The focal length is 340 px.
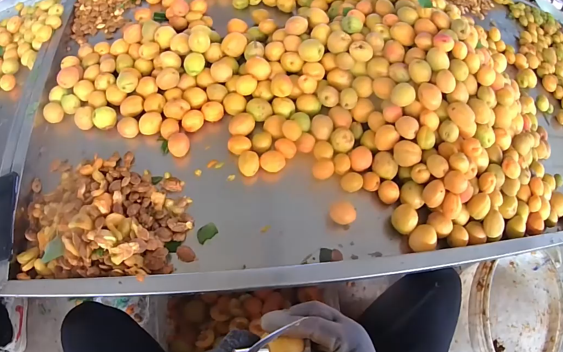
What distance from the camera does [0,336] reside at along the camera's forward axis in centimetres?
56.0

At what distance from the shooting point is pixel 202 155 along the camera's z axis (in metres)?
0.576

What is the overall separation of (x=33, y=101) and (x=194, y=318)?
21.91 inches

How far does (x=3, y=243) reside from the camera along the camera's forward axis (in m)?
0.387

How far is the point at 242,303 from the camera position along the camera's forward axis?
2.026ft

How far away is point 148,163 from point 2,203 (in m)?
0.271

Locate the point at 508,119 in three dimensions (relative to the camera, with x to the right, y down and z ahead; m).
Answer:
(0.464, -0.132, 0.562)

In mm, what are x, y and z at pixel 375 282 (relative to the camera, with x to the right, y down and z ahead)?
(279, 290, 903)

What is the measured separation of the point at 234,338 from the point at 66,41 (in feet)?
2.592

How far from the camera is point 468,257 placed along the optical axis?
1.606 ft

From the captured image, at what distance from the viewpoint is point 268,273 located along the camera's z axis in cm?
44.2

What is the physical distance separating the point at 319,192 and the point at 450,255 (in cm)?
24.9

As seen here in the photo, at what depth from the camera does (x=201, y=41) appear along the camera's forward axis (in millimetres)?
589

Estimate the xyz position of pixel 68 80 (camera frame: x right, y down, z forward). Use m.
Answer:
(-0.407, -0.210, 0.557)

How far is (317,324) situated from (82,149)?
52.0 cm

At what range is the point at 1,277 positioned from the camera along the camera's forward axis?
36.6 centimetres

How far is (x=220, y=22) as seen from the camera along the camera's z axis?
0.826 metres
